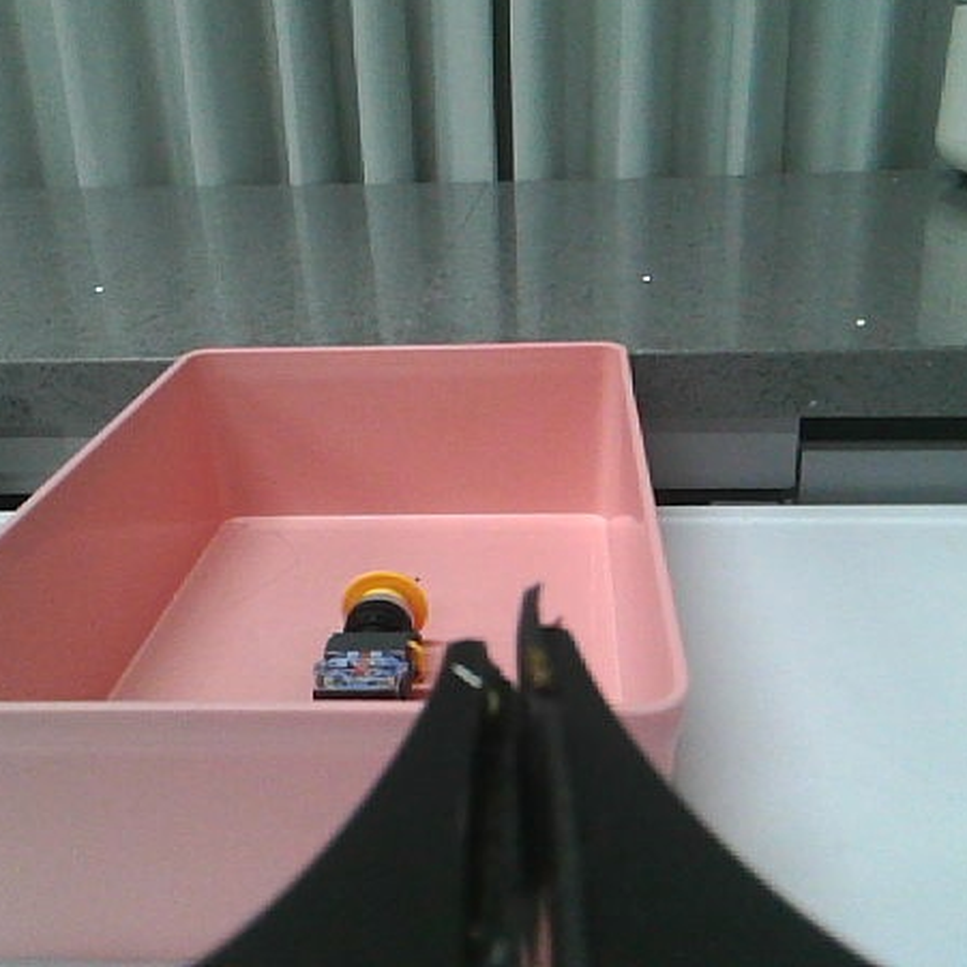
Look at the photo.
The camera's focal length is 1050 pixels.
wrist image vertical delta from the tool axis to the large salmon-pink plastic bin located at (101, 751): down: 113 millimetres
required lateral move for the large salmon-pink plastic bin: left
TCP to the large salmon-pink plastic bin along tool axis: 141 millimetres
